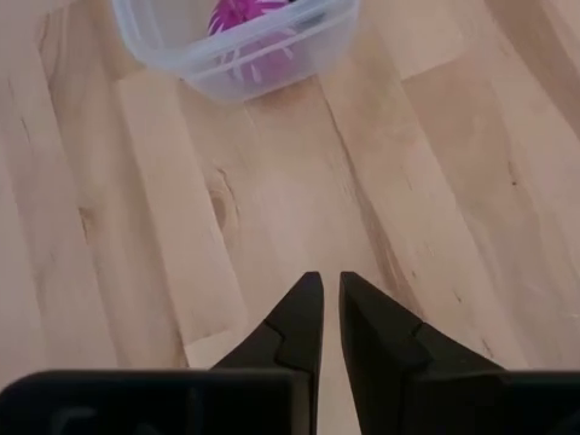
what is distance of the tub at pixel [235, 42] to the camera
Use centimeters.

18 centimetres.

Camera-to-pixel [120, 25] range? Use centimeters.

19 centimetres.

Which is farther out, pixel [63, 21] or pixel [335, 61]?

Pixel [63, 21].

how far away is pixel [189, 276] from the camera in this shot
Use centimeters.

25 centimetres.

